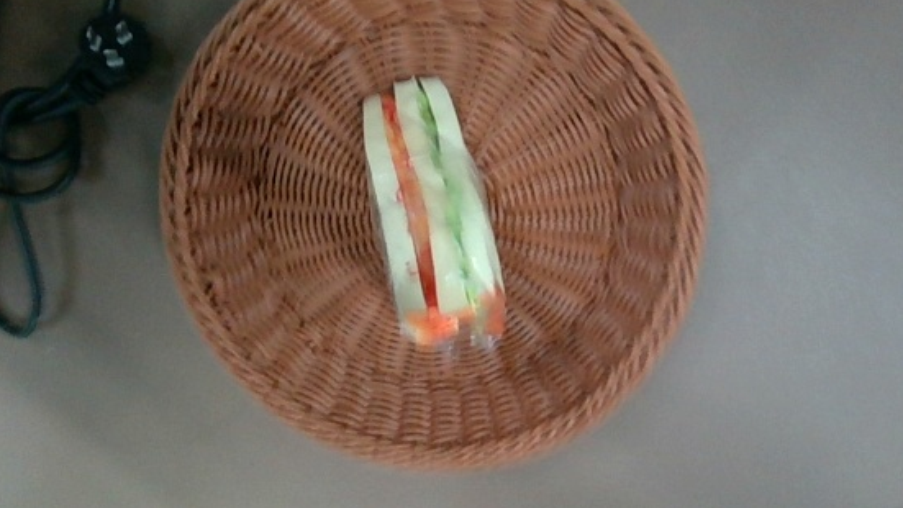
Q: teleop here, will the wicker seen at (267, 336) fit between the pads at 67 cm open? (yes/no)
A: Yes
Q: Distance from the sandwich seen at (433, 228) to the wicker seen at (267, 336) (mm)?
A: 152 mm
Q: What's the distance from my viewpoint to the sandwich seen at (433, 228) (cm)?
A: It's 29.0 cm away.
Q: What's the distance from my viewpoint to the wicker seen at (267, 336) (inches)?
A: The depth is 15.1 in.
